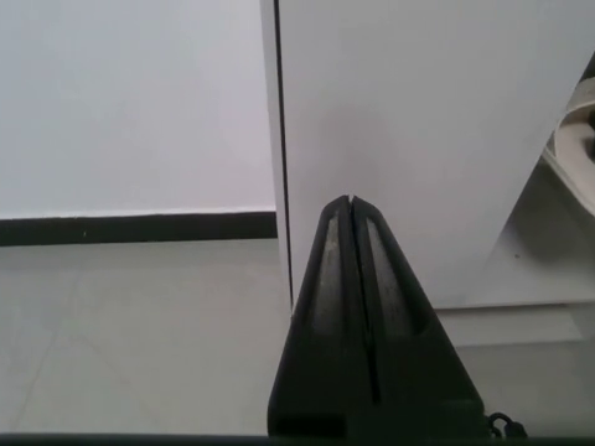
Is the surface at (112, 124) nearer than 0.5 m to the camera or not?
No

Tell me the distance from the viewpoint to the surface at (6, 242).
72.5 cm

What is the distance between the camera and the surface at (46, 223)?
70.4 cm

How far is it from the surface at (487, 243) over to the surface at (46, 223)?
69.5 cm

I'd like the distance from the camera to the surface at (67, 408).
56.9 cm

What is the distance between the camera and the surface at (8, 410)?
57.0 cm

